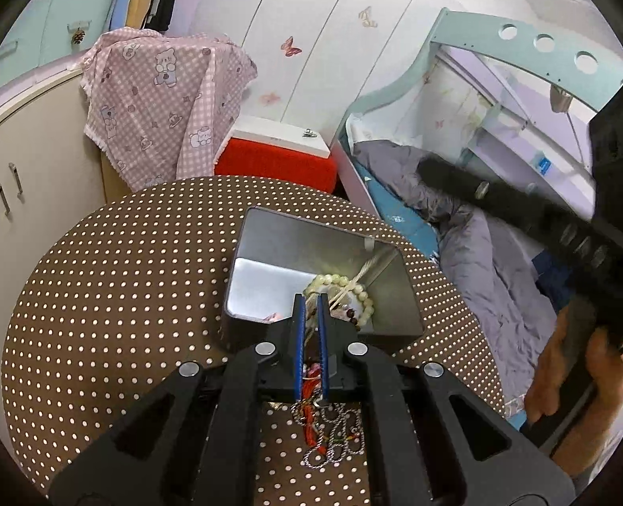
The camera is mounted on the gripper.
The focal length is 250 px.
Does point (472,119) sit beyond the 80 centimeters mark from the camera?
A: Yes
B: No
A
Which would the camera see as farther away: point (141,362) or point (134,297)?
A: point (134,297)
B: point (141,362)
A
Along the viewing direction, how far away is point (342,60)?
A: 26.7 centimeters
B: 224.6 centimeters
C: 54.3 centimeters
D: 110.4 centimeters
D
